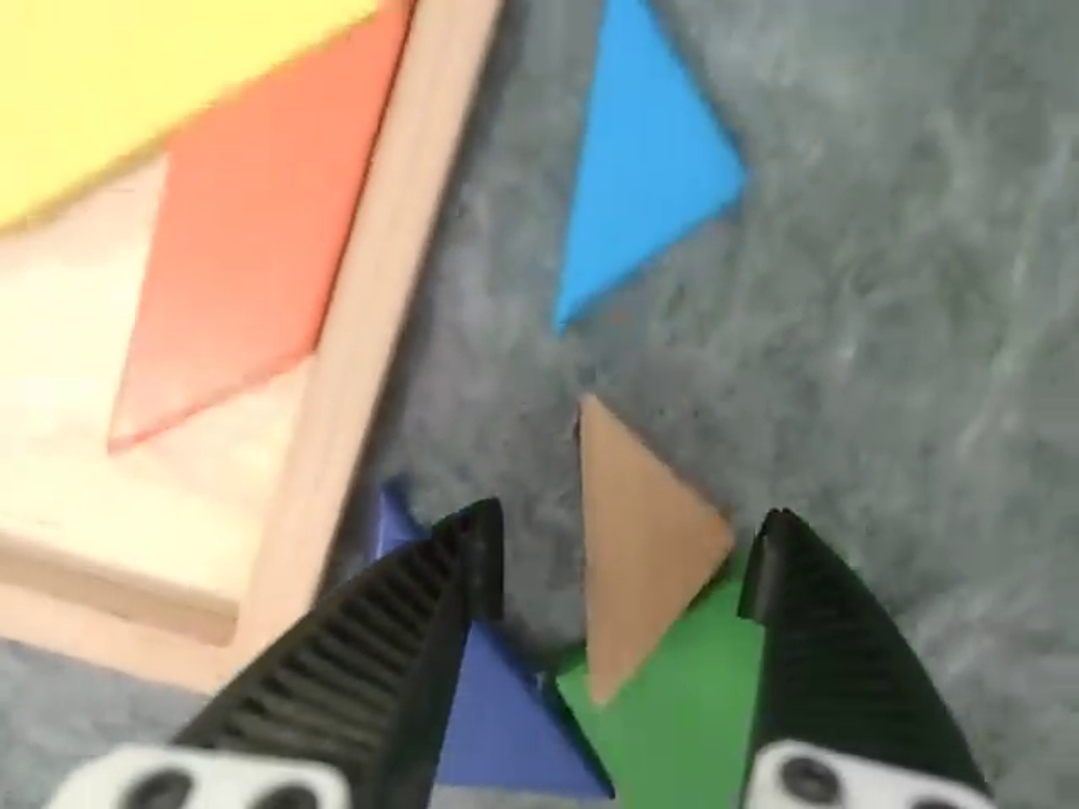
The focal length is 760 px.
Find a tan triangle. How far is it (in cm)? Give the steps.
Position in the image: (643, 538)
Opposite edges: (584, 549), (732, 545)
Size in pixels = √((732 - 584)² + (549 - 545)²) = 148 px
Actual size ≈ 2.4 cm
Depth = focal length × actual size / size in pixels = 760 × 2.4 / 148 = 12.3 cm
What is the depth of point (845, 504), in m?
0.129
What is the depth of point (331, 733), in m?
0.080
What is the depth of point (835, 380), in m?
0.124
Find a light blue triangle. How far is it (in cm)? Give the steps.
Position in the image: (646, 159)
Opposite edges: (578, 161), (741, 188)
Size in pixels = √((741 - 578)² + (188 - 161)²) = 165 px
Actual size ≈ 2.4 cm
Depth = focal length × actual size / size in pixels = 760 × 2.4 / 165 = 11.1 cm
